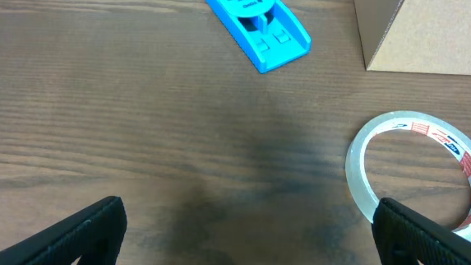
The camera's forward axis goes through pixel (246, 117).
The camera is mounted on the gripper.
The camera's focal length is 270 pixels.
1. Tell me the x, y, z offset in inches from the gripper's fingertips to the blue eraser, along camera axes x right, y down, z forward.
(0.7, -4.5, 5.8)
2. Assuming camera axes x right, y down, z forward, what's the position vector of the tape roll with respect to the gripper fingertips, in inches?
(4.6, -1.2, 4.0)
